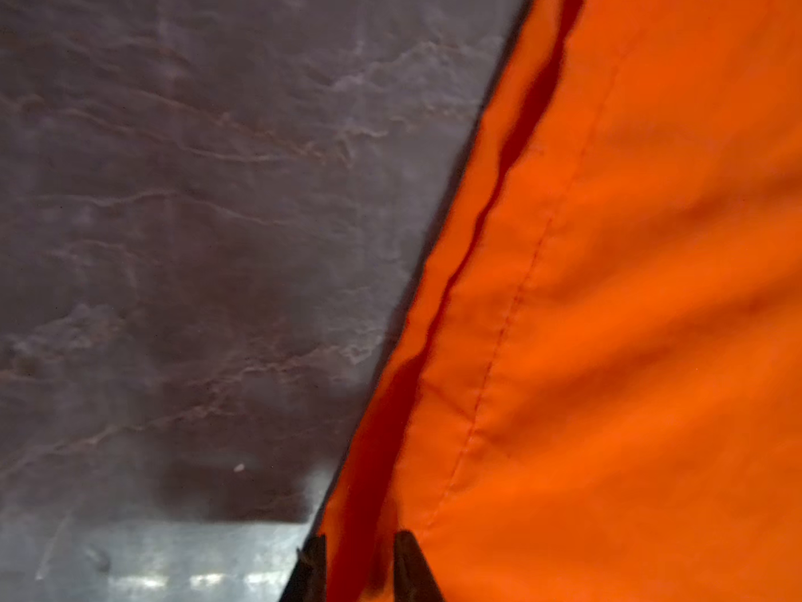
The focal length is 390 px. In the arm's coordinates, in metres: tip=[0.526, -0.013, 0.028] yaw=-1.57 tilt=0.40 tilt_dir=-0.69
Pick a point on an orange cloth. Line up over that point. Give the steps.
Orange cloth: at (633, 443)
Where the gripper would land: (348, 534)
Error right in the picture ≈ 0.083 m
Error up in the picture ≈ 0.018 m
Picture right, in the arm's axes = (cos(yaw), sin(yaw)) = (cos(-1.57), sin(-1.57)) = (0.001, -1.000)
Picture up, in the arm's axes = (-sin(yaw), cos(yaw)) = (1.000, 0.001)
Move = error right × picture right + error up × picture up = 0.083 × (0.001, -1.000) + 0.018 × (1.000, 0.001) = (0.018, -0.083) m
Target = tip + move = (0.526, -0.013) + (0.018, -0.083) = (0.544, -0.096) m
Length of the move = √(0.018² + (-0.083)²) = 0.085 m
Lined up already (within 0.02 m)? 0.085 ≥ 0.02, so no
